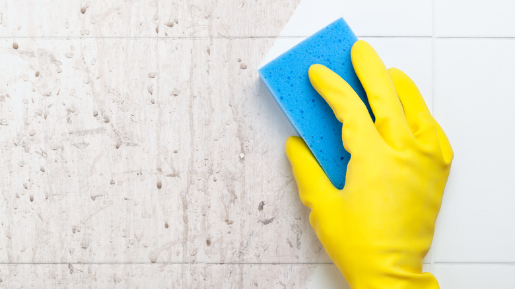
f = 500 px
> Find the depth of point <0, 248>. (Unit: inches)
17.8 in or so.
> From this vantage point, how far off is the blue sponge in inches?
It's 16.7 in away.
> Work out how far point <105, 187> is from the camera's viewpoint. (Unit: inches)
About 17.7 in from the camera.
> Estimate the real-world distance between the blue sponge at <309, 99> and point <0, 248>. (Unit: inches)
Approximately 12.2 in.
